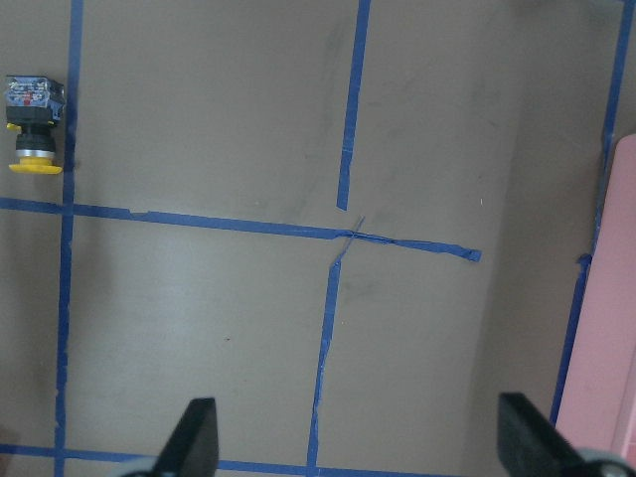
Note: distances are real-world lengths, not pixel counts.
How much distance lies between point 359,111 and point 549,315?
26.4 cm

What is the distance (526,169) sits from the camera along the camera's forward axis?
0.421m

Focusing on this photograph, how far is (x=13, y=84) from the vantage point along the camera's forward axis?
14.56 inches

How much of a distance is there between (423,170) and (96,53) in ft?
0.991

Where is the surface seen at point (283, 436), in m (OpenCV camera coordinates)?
(-0.034, 0.190, 0.447)

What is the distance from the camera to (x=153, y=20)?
1.285ft

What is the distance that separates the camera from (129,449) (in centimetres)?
44.2

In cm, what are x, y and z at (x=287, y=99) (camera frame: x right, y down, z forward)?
(-2.8, -12.3, 40.5)

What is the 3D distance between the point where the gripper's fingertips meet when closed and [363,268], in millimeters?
271

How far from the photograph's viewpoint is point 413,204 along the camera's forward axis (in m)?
0.422

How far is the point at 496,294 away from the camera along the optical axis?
1.432 ft

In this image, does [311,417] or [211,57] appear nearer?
[211,57]

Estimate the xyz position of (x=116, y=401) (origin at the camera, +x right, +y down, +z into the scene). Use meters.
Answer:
(-0.191, 0.153, 0.436)

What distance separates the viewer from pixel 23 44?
392 mm

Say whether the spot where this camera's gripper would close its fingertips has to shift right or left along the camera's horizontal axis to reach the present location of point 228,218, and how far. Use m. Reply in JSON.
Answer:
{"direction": "left", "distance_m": 0.094}

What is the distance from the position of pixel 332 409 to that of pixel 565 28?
16.09 inches

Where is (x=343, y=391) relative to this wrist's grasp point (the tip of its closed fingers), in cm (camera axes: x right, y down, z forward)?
(1.1, 8.7, 28.3)

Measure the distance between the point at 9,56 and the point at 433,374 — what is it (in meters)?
0.476

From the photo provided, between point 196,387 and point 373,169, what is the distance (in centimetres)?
26.2

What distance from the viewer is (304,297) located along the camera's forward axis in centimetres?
42.9

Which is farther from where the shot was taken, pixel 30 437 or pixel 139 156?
pixel 30 437

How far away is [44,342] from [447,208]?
39.2cm

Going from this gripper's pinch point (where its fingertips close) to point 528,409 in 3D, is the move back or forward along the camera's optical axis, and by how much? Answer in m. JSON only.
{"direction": "back", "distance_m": 0.030}

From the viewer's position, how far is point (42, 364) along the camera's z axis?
428 mm
